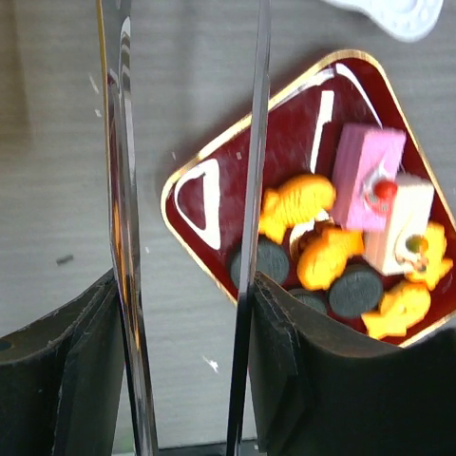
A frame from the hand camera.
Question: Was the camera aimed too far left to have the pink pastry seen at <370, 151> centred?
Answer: yes

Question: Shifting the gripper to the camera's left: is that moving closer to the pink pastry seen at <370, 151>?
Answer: no

